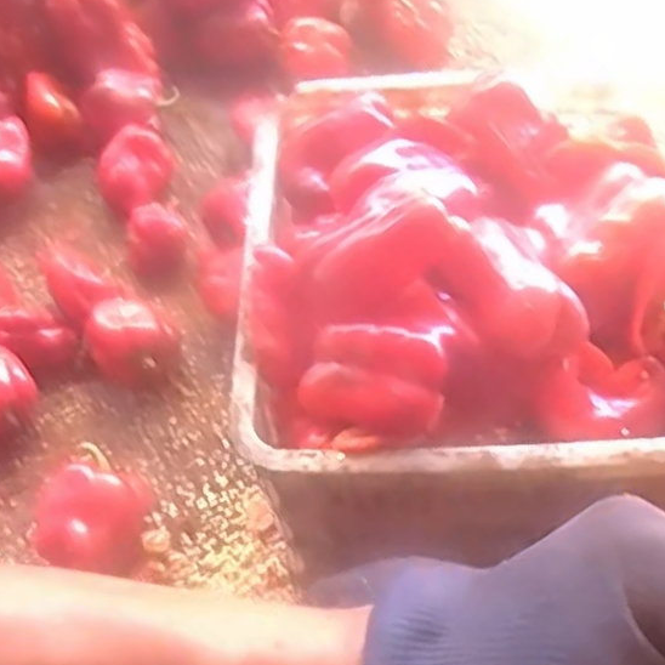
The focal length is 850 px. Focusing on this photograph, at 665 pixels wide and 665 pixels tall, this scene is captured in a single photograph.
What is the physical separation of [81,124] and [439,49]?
20.18 inches

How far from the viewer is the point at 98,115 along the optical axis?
117.3 centimetres

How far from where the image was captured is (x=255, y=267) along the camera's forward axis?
60.2 centimetres

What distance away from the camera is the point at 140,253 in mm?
1008

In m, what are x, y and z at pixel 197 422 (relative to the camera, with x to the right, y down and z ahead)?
(-0.138, 0.092, 0.877)

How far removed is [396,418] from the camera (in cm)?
51.8

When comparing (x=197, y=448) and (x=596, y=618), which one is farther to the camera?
(x=197, y=448)

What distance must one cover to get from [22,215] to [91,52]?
1.008 feet

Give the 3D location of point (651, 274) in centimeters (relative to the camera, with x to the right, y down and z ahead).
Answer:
(21.1, -3.8, 55.6)

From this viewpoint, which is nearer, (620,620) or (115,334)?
(620,620)

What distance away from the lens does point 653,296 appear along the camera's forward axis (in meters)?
0.56

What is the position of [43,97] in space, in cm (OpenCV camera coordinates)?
(-40.1, -32.6, 119.3)

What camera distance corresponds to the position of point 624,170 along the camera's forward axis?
0.60m

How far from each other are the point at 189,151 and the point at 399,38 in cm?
31.7

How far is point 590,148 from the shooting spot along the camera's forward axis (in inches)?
24.57

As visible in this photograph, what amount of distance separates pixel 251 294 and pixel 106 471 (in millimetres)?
300

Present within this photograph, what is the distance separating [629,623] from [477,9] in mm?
1062

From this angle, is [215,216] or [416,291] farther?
[215,216]

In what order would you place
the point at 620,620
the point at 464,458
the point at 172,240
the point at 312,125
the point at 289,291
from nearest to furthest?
the point at 620,620, the point at 464,458, the point at 289,291, the point at 312,125, the point at 172,240

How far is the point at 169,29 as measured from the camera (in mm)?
1205

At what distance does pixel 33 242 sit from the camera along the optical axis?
44.02 inches

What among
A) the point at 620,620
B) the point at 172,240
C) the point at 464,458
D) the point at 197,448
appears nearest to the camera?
the point at 620,620

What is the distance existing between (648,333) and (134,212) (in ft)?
2.12
